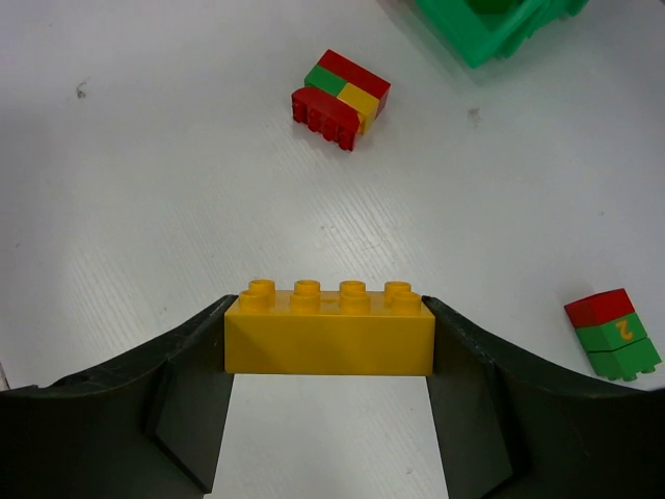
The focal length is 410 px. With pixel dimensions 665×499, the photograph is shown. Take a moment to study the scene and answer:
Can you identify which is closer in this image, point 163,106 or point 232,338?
point 232,338

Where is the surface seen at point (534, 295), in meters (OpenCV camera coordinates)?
(0.167, 0.039, 0.331)

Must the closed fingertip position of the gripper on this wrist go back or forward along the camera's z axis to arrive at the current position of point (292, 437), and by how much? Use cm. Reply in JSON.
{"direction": "forward", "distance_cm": 14.6}

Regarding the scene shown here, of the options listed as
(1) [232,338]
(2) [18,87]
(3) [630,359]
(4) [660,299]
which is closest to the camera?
(1) [232,338]

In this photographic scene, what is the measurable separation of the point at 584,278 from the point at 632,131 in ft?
0.516

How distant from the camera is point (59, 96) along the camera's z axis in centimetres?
36.2

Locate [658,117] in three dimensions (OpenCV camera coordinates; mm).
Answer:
(312, -123, 384)

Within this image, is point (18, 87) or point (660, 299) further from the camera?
point (18, 87)

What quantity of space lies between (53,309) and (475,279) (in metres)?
0.333

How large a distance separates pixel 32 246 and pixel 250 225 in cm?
17.5

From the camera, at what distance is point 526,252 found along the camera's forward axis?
13.43 inches

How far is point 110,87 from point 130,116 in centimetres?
3.7

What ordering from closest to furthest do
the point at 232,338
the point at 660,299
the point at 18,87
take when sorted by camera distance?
the point at 232,338
the point at 660,299
the point at 18,87

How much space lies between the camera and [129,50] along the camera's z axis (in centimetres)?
37.8

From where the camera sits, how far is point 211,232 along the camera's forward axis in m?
0.334

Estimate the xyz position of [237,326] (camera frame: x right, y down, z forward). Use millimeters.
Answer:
(-28, 24, 123)

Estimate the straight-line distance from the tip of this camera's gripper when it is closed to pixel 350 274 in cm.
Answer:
18.1

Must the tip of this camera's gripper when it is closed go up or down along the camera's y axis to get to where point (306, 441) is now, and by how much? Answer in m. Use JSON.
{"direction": "down", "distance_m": 0.119}

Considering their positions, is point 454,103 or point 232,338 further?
point 454,103

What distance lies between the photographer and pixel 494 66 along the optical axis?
1.283 ft

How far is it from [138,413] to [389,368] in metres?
0.075

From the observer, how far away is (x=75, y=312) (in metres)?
0.312

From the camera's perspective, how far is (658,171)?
0.368 meters

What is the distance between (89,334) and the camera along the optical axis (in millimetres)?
308

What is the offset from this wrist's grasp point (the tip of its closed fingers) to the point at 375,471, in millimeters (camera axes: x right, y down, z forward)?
(33, 139, 142)

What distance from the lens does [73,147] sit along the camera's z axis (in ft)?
1.146

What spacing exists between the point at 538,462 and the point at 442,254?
283mm
